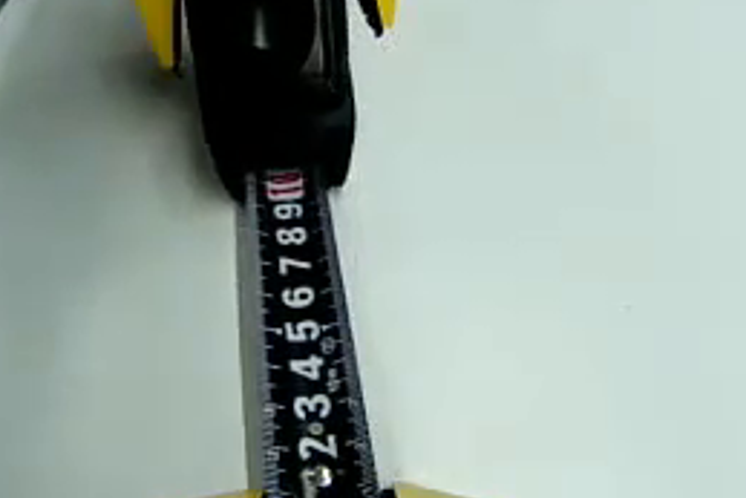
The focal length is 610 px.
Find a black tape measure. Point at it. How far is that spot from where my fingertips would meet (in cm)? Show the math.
Where the fingertips would meet: at (328, 485), depth ≈ 12.5 cm
Black tape measure: at (315, 418), depth ≈ 12.7 cm
Ahead = object depth - fingertip depth = 12.7 - 12.5 = 0.2 cm
Right of the fingertips ≈ -0.3 cm
Down from the fingertips ≈ -1.6 cm
Straight-line distance = √(ahead² + right² + down²) = √(0.2² + (-0.3)² + (-1.6)²) = 1.6 cm
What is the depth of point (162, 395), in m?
0.15
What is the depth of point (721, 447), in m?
0.12
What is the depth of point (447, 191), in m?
0.19
